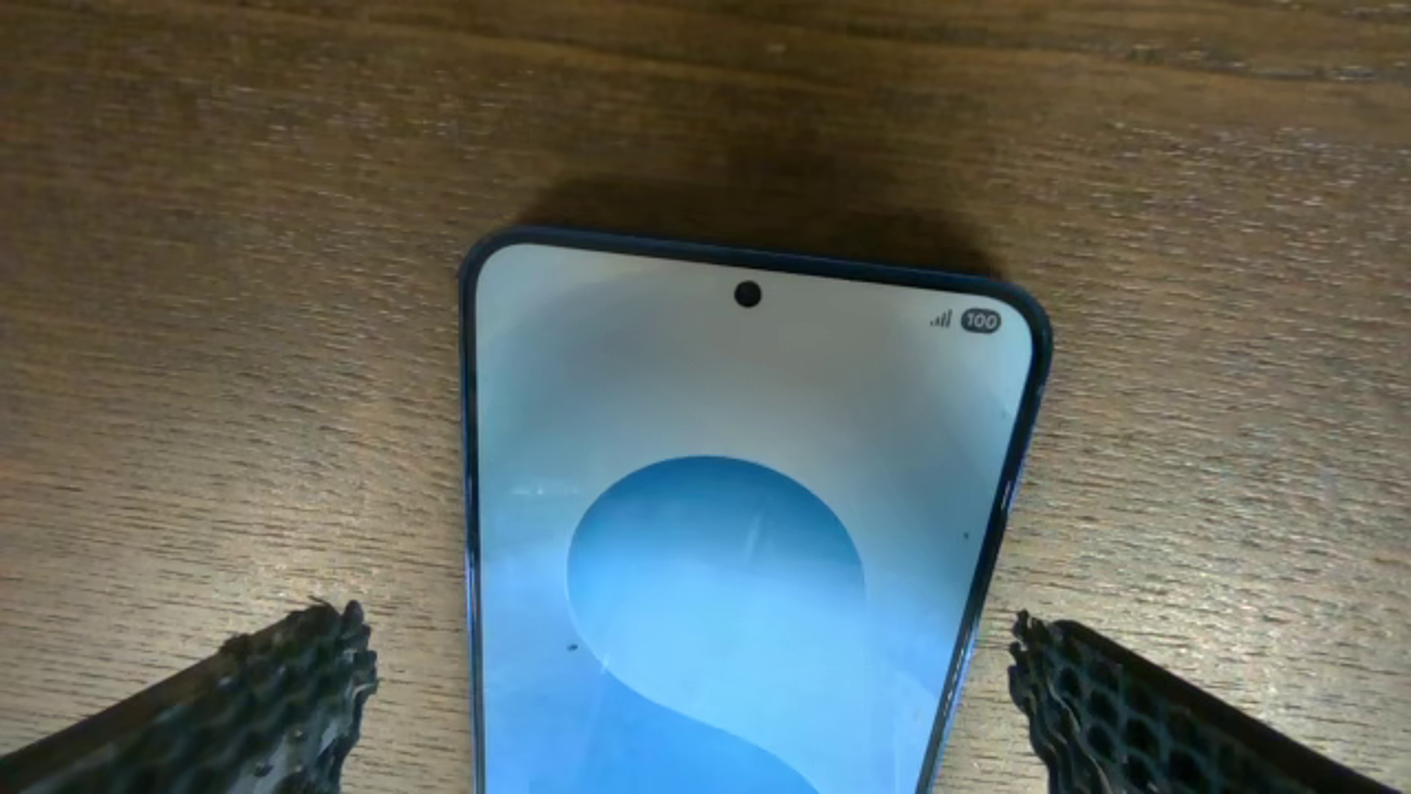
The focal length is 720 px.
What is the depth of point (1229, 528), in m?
0.103
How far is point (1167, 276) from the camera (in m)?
0.093
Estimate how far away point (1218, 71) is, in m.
0.085
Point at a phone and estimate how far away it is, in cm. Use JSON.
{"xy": [746, 409], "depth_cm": 9.6}
